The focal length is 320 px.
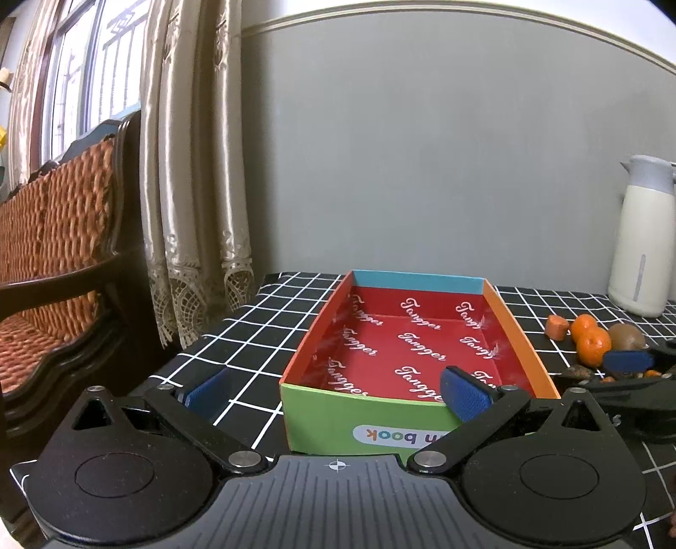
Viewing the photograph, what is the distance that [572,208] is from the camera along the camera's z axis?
450mm

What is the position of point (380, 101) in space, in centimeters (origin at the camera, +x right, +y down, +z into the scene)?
(7.7, -34.6, 49.9)

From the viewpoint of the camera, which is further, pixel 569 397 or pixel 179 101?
pixel 179 101

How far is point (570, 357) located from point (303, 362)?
29.4cm

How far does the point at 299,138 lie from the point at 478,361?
1.671 ft

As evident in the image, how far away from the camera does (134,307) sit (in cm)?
58.2

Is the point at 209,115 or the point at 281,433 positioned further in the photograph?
the point at 209,115

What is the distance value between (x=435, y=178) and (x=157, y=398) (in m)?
0.545

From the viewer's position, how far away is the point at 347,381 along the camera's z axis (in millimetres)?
269

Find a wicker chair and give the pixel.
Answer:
(50, 253)

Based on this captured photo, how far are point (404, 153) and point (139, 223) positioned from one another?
56.9 cm

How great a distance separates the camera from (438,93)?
0.464m

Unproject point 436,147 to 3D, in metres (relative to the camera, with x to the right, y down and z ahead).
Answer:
(0.174, -0.254, 0.500)

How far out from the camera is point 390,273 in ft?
1.261

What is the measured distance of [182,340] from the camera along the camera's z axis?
56.4cm

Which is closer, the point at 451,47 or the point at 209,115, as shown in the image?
the point at 451,47

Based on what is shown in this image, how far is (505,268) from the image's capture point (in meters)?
0.526

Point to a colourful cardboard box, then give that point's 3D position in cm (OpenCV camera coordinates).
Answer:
(511, 330), at (15.4, 3.5, 24.8)

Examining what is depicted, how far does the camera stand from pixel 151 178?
0.484 metres
